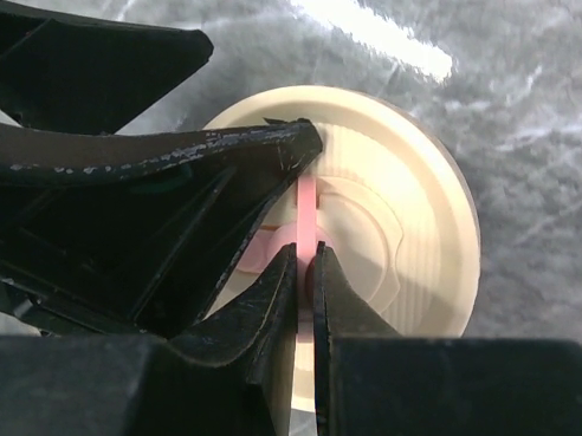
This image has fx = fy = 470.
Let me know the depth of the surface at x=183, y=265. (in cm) 14.1
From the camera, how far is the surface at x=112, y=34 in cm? 17.7
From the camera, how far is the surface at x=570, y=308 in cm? 19.0
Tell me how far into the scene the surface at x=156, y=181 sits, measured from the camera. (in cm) 12.0
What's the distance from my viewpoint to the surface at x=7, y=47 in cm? 16.1
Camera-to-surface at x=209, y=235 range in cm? 14.3
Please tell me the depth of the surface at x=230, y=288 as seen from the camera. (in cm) 17.6
